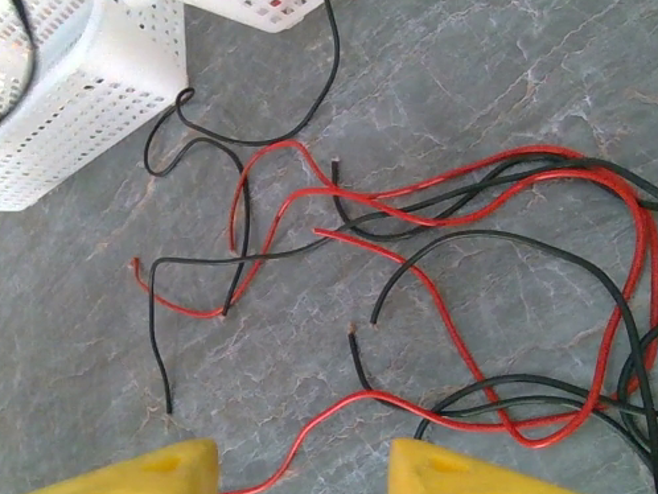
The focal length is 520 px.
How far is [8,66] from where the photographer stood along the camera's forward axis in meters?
0.592

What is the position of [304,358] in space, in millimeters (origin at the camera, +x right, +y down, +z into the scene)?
(-14, 64, 293)

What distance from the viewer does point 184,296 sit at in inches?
14.37

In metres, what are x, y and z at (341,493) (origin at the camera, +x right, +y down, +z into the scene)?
(0.006, 0.126, 0.260)

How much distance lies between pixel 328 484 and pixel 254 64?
0.289 meters

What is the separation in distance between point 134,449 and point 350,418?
0.605 ft

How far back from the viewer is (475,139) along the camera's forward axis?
267 millimetres

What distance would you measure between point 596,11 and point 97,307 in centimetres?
39.9

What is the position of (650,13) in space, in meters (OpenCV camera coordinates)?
(0.140, -0.101, 0.235)

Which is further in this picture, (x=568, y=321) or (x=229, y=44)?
(x=229, y=44)

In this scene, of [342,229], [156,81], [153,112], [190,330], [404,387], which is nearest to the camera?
[404,387]

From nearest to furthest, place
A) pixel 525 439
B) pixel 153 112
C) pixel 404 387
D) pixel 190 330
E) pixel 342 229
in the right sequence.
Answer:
pixel 525 439 → pixel 404 387 → pixel 342 229 → pixel 190 330 → pixel 153 112

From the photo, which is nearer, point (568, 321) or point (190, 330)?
point (568, 321)

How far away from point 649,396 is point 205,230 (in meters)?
0.279

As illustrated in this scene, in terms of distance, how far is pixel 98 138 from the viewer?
1.418 feet

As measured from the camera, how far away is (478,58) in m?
0.277

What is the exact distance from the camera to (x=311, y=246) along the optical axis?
30.8cm

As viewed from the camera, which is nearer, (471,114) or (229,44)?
(471,114)

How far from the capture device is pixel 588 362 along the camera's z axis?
0.700 ft

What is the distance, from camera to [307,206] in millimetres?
320

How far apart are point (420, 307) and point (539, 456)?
8.5cm

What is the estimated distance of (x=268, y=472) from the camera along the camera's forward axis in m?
0.287

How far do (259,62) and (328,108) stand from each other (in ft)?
0.276
